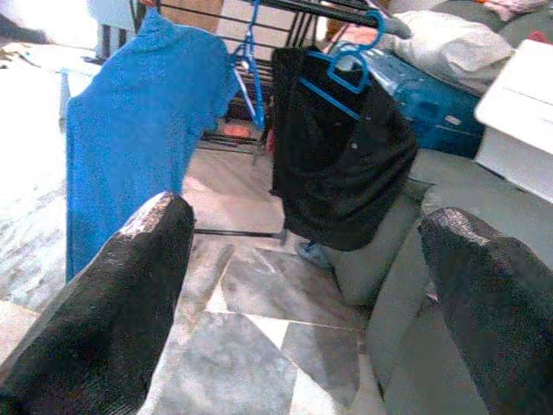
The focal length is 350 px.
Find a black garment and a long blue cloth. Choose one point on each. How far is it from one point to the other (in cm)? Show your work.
Black garment: pixel (494, 285), depth ≈ 7.1 cm
Long blue cloth: pixel (136, 123), depth ≈ 53.3 cm
Difference across the image ≈ 29.1 cm
Depth difference = 53.3 - 7.1 = 46.2 cm
Total distance = √(difference across the image² + depth difference²) = √(29.1² + 46.2²) = 54.6 cm
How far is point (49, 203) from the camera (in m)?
1.197
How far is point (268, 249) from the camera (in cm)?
124.2
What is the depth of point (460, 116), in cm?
92.1
